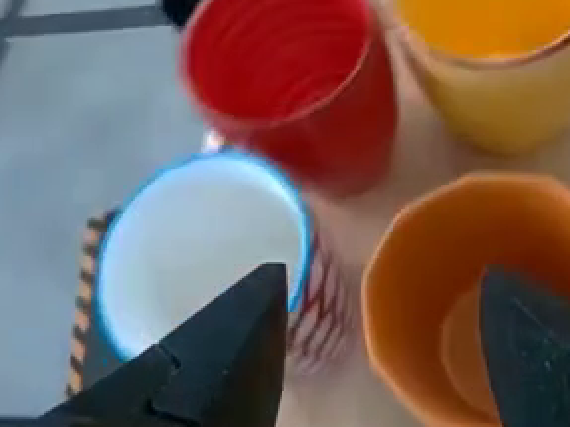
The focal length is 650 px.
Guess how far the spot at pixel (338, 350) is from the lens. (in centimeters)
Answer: ~30.2 centimeters
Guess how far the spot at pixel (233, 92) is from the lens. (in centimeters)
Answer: ~28.8 centimeters
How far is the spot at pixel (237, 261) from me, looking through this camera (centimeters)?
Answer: ~22.5 centimeters
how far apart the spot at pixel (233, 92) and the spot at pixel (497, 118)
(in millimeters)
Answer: ~116 millimeters
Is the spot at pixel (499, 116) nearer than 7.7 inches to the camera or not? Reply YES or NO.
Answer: NO
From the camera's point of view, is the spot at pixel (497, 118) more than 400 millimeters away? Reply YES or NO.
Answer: NO
